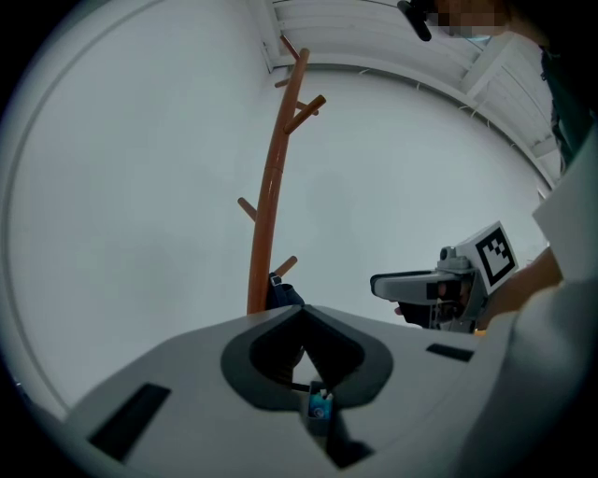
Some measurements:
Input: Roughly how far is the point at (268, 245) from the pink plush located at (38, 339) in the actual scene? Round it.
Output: Not visible
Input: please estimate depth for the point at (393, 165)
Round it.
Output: 71 cm
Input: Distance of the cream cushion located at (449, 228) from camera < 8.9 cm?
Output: Not in frame
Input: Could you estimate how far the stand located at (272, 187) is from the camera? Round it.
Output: 21 cm
